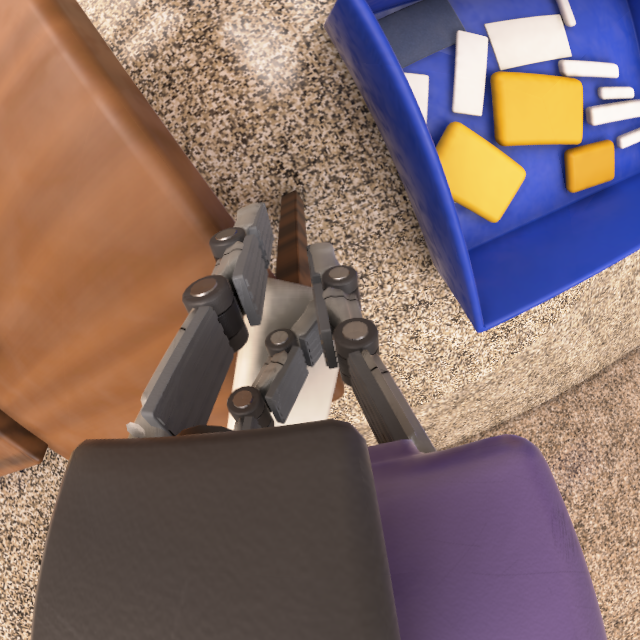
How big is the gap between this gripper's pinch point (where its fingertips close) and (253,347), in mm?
38

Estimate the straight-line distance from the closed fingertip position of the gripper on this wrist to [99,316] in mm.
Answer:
131

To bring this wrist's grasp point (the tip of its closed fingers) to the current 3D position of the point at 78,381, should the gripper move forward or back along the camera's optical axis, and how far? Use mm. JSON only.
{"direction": "forward", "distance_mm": 60}

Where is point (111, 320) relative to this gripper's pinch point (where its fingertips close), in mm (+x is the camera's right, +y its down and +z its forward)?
(-120, 17, 25)

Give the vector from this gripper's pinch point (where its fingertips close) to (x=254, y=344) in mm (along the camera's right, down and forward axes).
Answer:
(-21, 28, 6)

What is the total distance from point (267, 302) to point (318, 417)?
0.083m

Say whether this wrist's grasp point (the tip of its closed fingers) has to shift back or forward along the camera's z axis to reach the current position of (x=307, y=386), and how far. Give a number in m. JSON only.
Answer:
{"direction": "forward", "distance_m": 0.033}

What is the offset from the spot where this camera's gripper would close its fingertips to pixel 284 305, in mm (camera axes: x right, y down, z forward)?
(-7, 9, 12)

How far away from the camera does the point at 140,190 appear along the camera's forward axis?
13.1 centimetres

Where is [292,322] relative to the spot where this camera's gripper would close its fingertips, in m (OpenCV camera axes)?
(-0.003, 0.018, 0.017)

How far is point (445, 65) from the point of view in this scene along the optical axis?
1.292 ft

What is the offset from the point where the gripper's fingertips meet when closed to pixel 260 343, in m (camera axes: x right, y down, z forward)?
(-0.018, 0.028, 0.007)

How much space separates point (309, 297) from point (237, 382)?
0.193 feet

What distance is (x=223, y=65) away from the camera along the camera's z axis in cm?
39.2

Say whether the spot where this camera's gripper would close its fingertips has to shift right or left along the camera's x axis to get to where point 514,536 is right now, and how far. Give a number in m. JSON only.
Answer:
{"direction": "right", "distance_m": 0.035}

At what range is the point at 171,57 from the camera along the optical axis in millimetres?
367

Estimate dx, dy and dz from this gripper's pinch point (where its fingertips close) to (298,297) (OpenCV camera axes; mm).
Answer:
(0, 5, 17)

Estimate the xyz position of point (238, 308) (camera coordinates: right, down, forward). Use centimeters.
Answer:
(-2.5, -0.4, 9.9)

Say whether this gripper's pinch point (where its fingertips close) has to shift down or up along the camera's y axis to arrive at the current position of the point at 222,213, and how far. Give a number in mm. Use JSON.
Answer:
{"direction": "up", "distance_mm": 42}

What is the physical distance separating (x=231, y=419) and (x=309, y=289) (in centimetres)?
8.2
